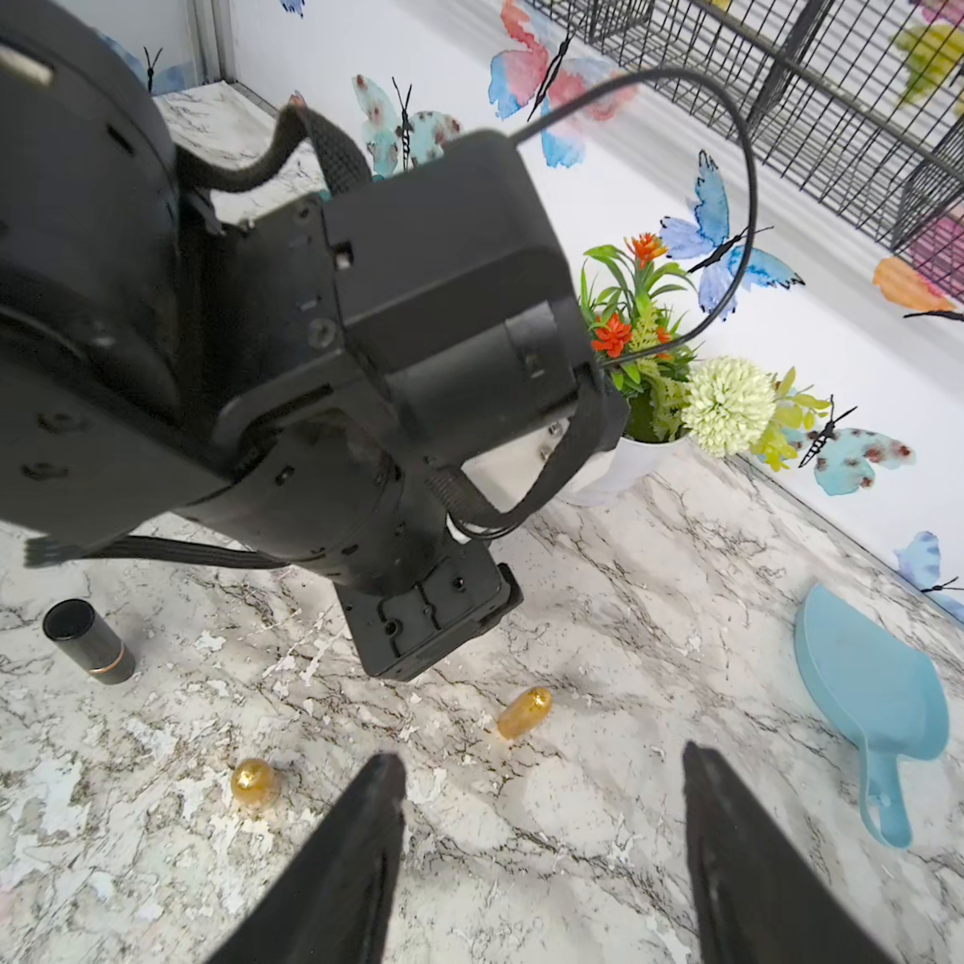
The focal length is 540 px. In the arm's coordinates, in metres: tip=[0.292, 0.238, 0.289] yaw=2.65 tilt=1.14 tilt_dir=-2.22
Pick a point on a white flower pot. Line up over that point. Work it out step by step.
White flower pot: pixel (651, 453)
Where the gripper would land: (377, 875)
Offset right in the image ≈ 0.143 m
Offset up in the image ≈ 0.234 m
Image right, in the arm's axes = (cos(yaw), sin(yaw)) = (cos(2.65), sin(2.65)) = (-0.882, 0.472)
Image up, in the arm's axes = (-sin(yaw), cos(yaw)) = (-0.472, -0.882)
Move = offset right × image right + offset up × image up = 0.143 × (-0.882, 0.472) + 0.234 × (-0.472, -0.882) = (-0.237, -0.139) m
Goal = tip + move = (0.292, 0.238) + (-0.237, -0.139) = (0.055, 0.099) m
Length of the move = √((-0.237)² + (-0.139)²) = 0.275 m
Already lined up (within 0.02 m)? 0.275 ≥ 0.02, so no
